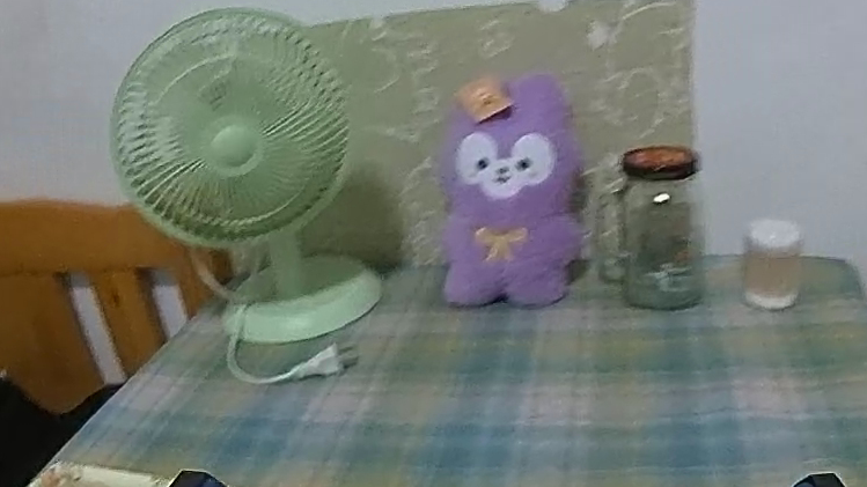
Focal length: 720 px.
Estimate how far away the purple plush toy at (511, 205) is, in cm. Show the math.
True span ≈ 22.0 cm
Edges: (509, 81), (513, 302)
Apparent span = √((513 - 509)² + (302 - 81)²) = 221 px
Distance from the camera = focal length · true span / apparent span = 720 · 22.0 / 221 = 71.7 cm
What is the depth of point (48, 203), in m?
0.843
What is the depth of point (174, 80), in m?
0.533
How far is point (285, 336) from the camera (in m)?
0.683
